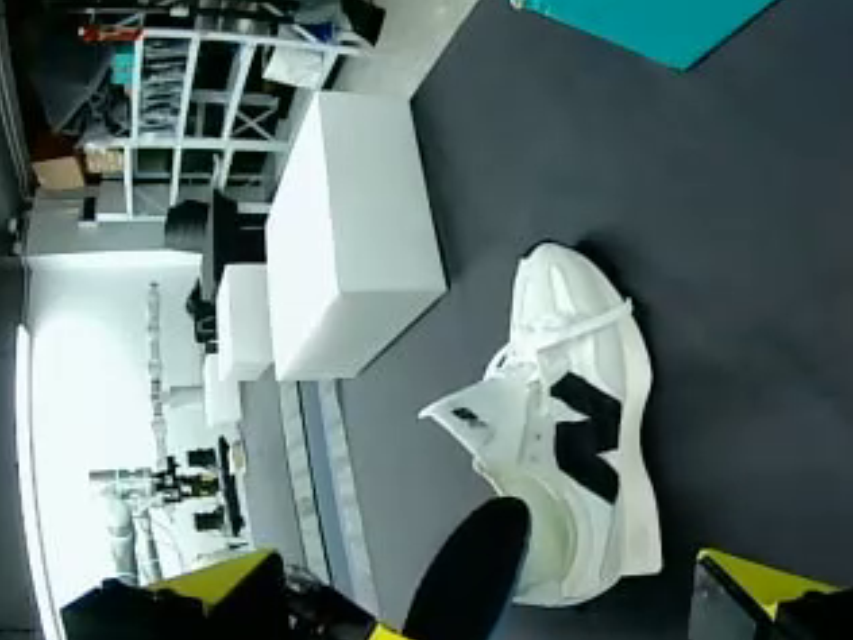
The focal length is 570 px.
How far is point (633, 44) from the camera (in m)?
0.332
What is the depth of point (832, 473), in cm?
29.6
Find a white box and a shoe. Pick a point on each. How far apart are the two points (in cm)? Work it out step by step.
White box: at (352, 249), depth ≈ 63.1 cm
Shoe: at (549, 425), depth ≈ 40.5 cm
Gap across the image ≈ 26.4 cm
Depth gap = 63.1 - 40.5 = 22.6 cm
Total distance = sqrt(gap across the image^2 + depth gap^2) = sqrt(26.4^2 + 22.6^2) = 34.8 cm
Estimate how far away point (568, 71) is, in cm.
47.8
